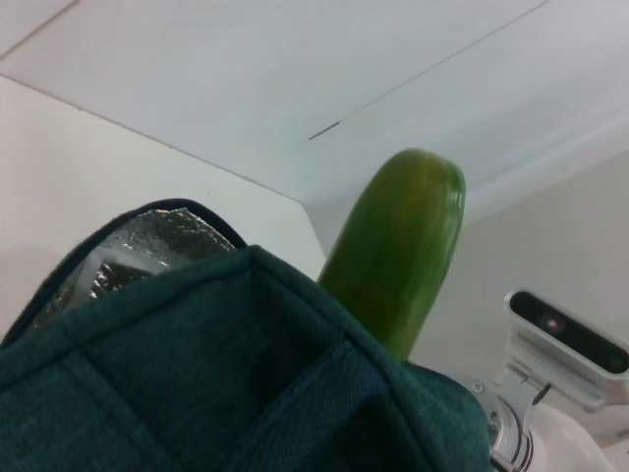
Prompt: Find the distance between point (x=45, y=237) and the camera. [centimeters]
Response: Maybe 41.1cm.

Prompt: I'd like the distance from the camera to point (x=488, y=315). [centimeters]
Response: Point (x=488, y=315) sits about 154.6cm away.

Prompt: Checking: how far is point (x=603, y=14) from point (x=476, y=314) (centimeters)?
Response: Close to 97.1cm.

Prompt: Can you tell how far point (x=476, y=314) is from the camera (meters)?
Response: 1.553m or so.

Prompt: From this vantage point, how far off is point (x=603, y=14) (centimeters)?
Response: The camera is 70.1cm from point (x=603, y=14).

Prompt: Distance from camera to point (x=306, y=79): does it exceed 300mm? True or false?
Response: true

